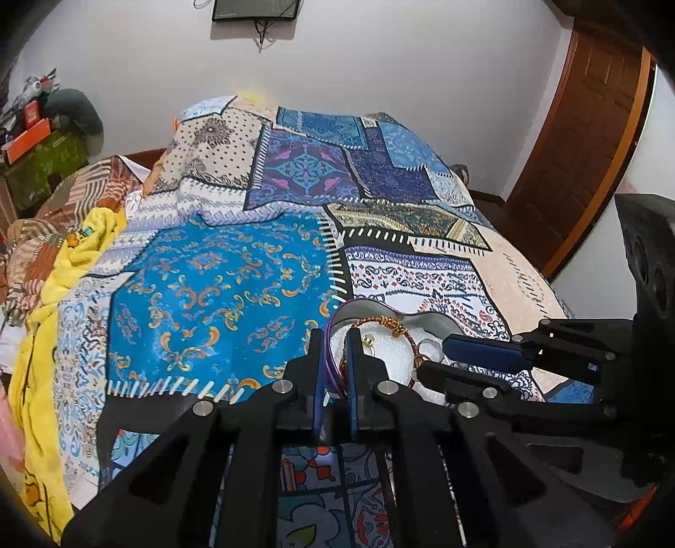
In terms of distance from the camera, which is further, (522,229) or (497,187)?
(497,187)

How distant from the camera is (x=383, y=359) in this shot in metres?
0.161

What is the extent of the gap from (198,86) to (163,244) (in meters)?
1.248

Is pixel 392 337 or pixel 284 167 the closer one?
pixel 392 337

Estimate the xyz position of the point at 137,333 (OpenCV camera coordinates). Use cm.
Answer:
(-15.9, 4.9, 15.6)

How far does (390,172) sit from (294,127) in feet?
0.916

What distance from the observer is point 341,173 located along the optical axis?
0.484 metres

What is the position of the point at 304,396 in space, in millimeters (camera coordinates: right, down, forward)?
(-11, 41, 78)

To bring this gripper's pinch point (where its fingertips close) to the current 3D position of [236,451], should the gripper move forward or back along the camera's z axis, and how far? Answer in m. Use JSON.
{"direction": "back", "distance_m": 0.080}

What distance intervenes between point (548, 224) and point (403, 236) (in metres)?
1.843

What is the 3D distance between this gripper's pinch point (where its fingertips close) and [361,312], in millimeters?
50

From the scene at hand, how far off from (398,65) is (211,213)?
1358 mm

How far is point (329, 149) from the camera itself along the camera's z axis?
1.752ft

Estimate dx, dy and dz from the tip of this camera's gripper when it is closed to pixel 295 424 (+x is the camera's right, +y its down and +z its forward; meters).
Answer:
(-0.013, 0.011, -0.063)

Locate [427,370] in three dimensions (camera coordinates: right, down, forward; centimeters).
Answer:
(4.9, 5.4, 12.9)

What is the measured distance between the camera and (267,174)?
1.488 feet

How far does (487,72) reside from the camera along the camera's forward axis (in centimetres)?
108.1

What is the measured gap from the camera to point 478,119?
1.362 m

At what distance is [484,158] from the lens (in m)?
1.614

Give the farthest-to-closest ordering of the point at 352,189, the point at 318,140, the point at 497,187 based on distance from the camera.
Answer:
the point at 497,187, the point at 318,140, the point at 352,189

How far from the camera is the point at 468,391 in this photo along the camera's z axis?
0.334 feet

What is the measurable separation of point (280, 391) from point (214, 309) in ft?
0.414

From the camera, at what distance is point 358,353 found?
0.338ft

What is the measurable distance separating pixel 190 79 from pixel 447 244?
140.5cm

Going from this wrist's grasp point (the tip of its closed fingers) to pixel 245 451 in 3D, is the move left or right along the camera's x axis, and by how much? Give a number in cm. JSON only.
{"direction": "left", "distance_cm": 2.3}

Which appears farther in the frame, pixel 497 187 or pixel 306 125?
pixel 497 187

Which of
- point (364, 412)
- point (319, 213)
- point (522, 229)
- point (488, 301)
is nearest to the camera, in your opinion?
point (364, 412)
